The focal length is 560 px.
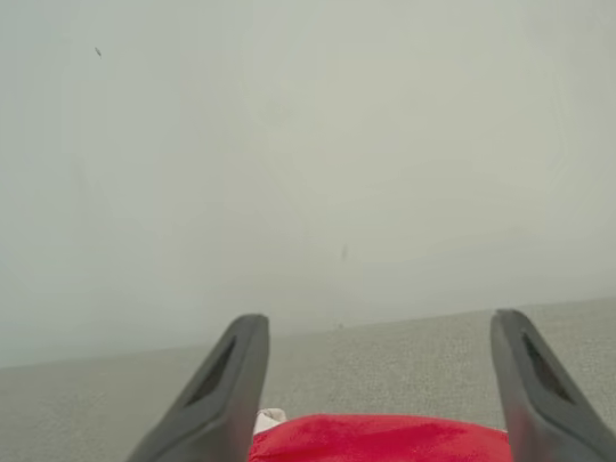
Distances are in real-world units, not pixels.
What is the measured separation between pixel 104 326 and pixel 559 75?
1.955 feet

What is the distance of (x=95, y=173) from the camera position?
2.166 ft

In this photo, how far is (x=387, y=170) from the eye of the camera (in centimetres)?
56.6

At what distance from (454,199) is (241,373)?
1.611 feet

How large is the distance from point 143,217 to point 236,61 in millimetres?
206

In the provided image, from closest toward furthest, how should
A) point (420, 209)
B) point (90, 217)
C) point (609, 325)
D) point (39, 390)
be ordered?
point (609, 325) < point (39, 390) < point (420, 209) < point (90, 217)

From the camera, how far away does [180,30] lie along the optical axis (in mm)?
580

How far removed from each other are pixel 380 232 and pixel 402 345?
0.667 ft

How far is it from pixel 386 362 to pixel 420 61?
0.947 feet

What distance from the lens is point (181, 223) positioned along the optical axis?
65.1 cm

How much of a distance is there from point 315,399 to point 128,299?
16.34 inches

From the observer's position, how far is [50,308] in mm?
747

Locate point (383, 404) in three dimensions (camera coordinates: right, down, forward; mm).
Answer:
(46, 105, 329)

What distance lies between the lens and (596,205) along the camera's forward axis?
0.517 m

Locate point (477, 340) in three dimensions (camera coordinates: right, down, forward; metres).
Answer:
(0.119, 0.076, 0.376)

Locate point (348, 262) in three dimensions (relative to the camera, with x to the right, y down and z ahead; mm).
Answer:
(44, 34, 612)

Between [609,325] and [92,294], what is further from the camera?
[92,294]

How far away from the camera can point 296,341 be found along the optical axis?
46.1 centimetres

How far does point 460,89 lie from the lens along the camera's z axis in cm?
52.2

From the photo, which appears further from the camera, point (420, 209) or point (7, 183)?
point (7, 183)

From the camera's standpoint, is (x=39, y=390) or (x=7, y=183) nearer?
(x=39, y=390)

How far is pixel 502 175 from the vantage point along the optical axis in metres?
0.534

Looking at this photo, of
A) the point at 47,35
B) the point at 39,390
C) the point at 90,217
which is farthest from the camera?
the point at 90,217
